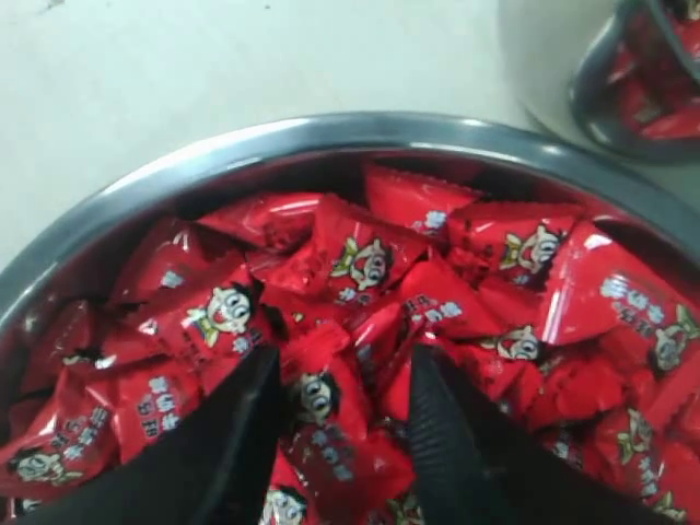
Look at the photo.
How should I move, left or right, to get my gripper in line with the small steel cup at x=596, y=82?
(a) left
(b) right
Answer:
(b) right
Looking at this frame, how far are the fingertips from the steel bowl at x=165, y=168?
(a) 9.9 cm
(b) 6.1 cm
Answer:
(b) 6.1 cm
What's the distance from my viewpoint to the small steel cup at x=596, y=82?
(a) 10.1 cm
(b) 6.1 cm
(c) 3.6 cm
(d) 2.2 cm
Answer:
(a) 10.1 cm
